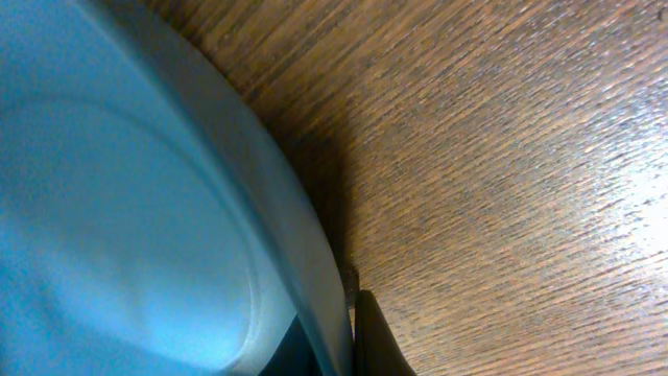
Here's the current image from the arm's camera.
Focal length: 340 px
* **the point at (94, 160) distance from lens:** 10.0 cm.
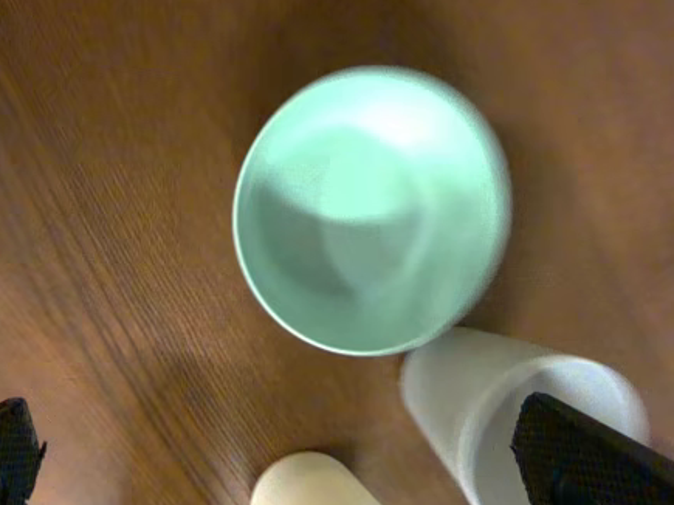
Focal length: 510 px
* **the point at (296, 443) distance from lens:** 27.0 cm.
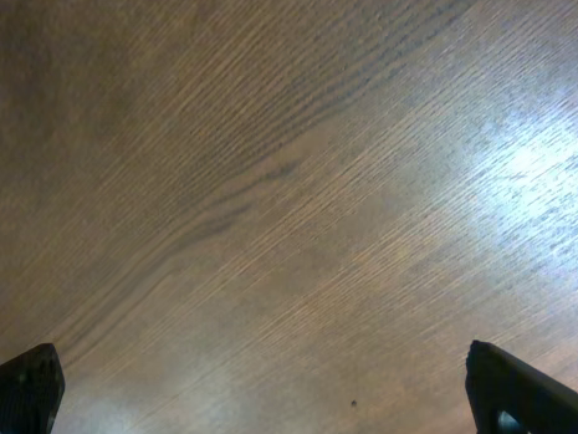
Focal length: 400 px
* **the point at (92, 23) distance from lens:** 19.5 cm.
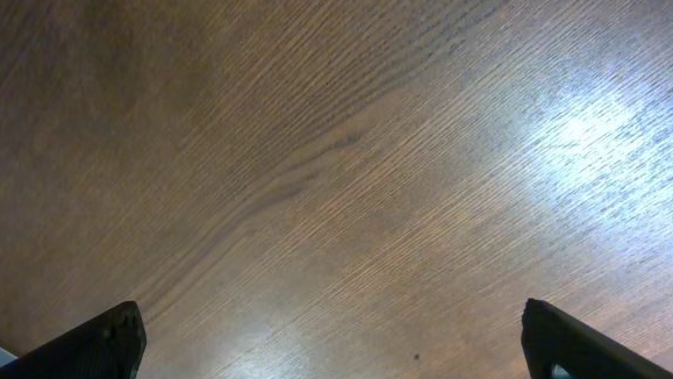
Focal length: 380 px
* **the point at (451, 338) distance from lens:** 29.5 cm.
